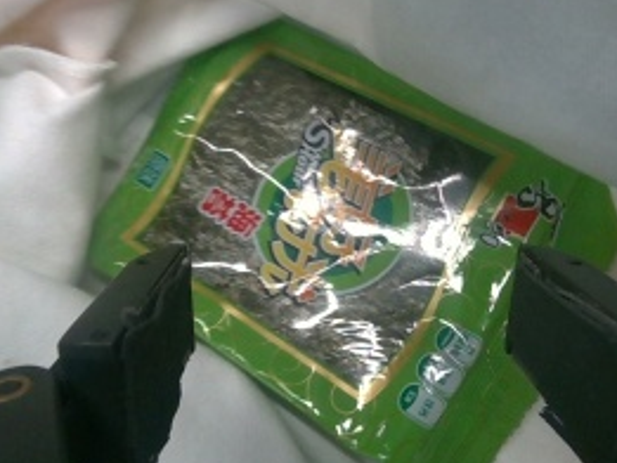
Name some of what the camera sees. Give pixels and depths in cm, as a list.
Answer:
- seaweed packet (339, 261): 15.5 cm

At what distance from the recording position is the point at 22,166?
0.501 feet

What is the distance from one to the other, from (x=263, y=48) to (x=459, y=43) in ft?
0.254

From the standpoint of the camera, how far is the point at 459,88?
0.442 ft

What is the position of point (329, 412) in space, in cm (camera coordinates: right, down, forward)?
(0.6, 5.0, 13.9)

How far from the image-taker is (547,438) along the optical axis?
146 mm

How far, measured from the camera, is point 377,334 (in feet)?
0.476

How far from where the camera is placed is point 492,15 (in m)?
0.112

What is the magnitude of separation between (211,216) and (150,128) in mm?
47

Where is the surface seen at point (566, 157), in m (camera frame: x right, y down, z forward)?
(0.063, -0.018, 0.126)

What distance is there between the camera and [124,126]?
17.7cm

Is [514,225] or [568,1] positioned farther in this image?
[514,225]

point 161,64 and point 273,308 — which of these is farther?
point 161,64

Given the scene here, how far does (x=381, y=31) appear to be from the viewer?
14.5 centimetres

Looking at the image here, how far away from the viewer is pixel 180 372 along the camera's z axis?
87 mm

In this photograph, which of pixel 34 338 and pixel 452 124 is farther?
pixel 452 124

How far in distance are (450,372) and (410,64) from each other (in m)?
0.085

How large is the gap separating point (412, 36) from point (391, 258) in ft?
0.201
